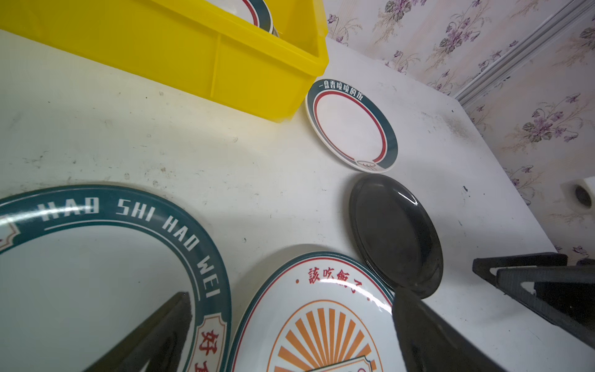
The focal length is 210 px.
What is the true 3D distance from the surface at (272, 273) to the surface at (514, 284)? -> 210 mm
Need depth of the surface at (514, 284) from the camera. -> 179 mm
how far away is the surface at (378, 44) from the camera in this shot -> 568 mm
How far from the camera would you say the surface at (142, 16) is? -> 176 mm
